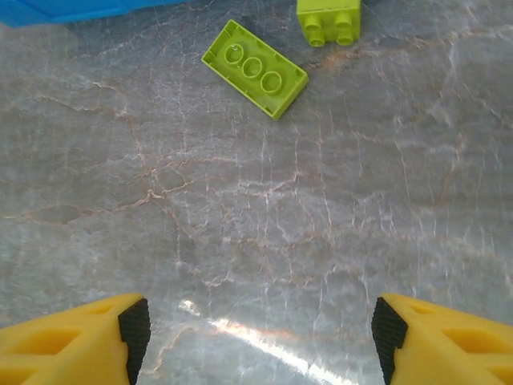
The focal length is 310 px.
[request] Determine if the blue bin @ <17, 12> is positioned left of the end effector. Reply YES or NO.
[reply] YES
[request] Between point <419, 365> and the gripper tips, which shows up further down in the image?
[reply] point <419, 365>
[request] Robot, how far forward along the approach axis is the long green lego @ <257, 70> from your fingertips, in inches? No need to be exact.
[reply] 5 in
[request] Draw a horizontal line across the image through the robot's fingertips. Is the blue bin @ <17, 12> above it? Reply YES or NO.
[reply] YES
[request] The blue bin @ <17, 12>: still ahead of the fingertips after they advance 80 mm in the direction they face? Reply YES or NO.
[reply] YES
